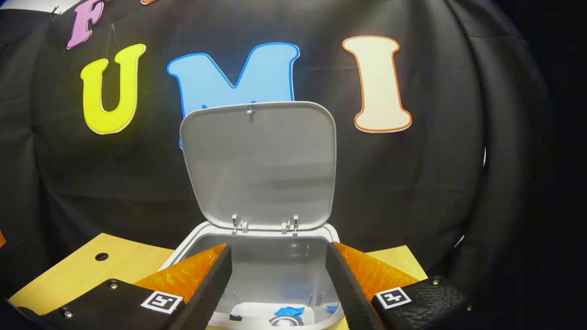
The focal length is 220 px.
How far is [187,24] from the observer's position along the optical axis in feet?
1.291

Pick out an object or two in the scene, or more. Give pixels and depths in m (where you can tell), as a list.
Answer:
- table [80, 275]
- bin [263, 327]
- lid [260, 163]: 0.256 m

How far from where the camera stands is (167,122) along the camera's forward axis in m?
0.467

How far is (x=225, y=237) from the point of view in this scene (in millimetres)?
270

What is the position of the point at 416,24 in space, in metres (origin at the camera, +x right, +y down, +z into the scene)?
(0.387, -0.469, 0.410)

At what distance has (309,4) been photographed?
399 mm

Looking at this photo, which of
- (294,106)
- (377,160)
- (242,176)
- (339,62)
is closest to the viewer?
(294,106)

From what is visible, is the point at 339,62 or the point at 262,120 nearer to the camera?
the point at 262,120

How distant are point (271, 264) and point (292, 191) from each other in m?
0.142

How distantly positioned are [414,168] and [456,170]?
0.567 feet

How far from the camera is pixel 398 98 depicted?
1.553 feet

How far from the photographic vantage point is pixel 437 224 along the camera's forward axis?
570mm

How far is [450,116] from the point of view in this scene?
0.479 m

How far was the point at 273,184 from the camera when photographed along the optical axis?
10.56 inches

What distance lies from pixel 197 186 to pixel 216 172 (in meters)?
0.041

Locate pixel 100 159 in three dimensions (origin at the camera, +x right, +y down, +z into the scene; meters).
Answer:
(-0.613, -0.013, 0.460)

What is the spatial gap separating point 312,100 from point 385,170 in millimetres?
281

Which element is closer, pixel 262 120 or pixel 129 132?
pixel 262 120
